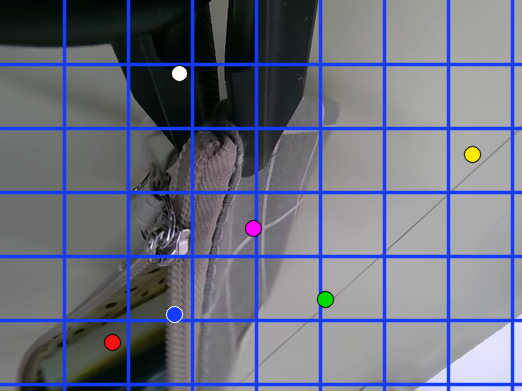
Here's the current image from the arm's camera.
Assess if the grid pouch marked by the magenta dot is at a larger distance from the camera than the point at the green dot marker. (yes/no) no
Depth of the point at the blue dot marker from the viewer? 7.4 cm
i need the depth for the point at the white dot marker 5.9 cm
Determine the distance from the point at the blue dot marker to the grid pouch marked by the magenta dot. 7.7 cm
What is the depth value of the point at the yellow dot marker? 24.7 cm
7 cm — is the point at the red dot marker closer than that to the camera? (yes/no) no
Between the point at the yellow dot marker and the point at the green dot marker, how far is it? 17.7 cm
